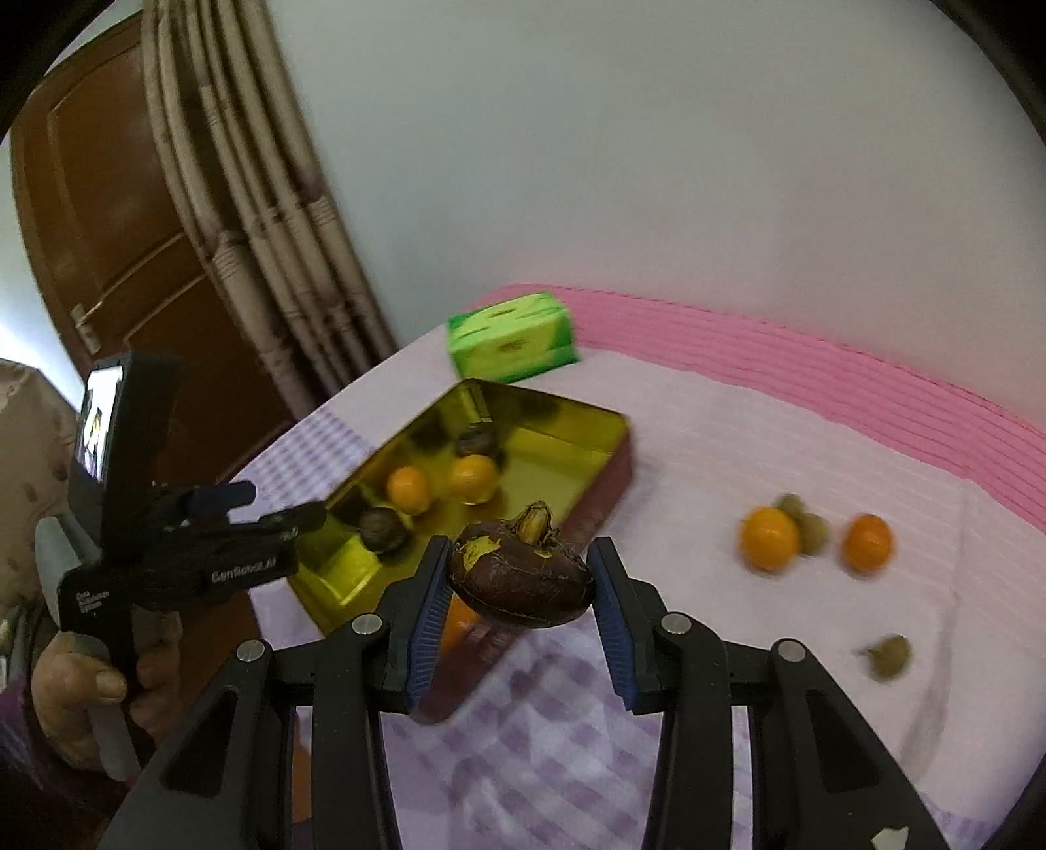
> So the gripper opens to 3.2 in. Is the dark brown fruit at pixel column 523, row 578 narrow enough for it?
yes
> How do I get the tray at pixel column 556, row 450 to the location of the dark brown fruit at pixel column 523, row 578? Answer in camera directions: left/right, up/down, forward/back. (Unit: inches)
1.1 left, 1.1 down, 9.2 back
